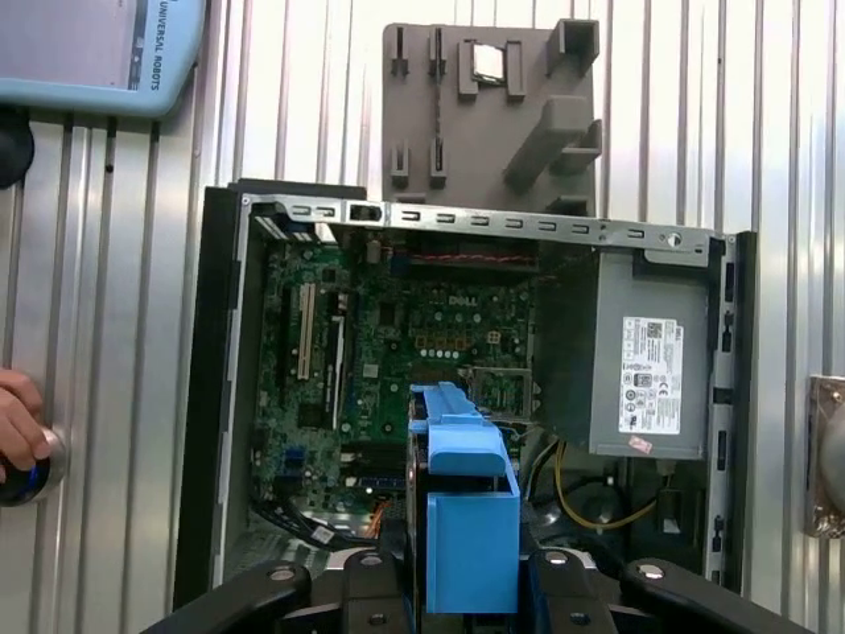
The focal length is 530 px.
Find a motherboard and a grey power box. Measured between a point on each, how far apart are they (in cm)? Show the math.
Motherboard: pixel (341, 390), depth ~ 40.9 cm
Grey power box: pixel (626, 355), depth ~ 35.2 cm
Gap in the image plane ~ 20.2 cm
Depth gap = 40.9 - 35.2 = 5.7 cm
Distance = sqrt(gap in the image plane**2 + depth gap**2) = sqrt(20.2**2 + 5.7**2) = 21.0 cm
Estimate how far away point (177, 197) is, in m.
0.496
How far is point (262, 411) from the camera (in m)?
0.473
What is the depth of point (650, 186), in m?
0.524
